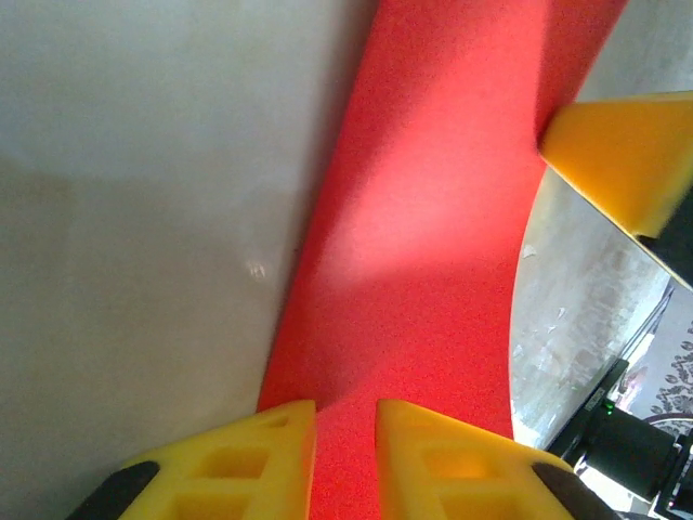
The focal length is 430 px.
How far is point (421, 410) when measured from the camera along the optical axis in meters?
0.084

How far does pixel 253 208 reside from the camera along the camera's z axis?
0.066 meters

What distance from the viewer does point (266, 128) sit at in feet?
0.205

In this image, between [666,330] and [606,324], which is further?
[666,330]

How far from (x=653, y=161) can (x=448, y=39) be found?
5.8 cm

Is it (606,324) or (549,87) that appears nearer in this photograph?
(549,87)

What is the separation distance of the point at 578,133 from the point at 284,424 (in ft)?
0.338

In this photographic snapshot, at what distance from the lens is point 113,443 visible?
6.3 centimetres

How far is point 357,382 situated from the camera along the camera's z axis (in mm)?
100

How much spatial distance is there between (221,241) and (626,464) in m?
0.436

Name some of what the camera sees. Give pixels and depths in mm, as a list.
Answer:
- red sheet (434,270): 108 mm

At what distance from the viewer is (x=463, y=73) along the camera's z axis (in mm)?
89

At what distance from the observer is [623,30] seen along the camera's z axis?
143mm

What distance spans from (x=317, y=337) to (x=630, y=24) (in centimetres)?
15.5

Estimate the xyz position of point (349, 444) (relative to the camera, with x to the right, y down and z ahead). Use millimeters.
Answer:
(2, 45, 106)

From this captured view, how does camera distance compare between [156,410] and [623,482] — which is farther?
[623,482]

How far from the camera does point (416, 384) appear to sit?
0.400 ft

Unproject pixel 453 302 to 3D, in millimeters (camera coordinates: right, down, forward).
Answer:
(32, 11, 121)
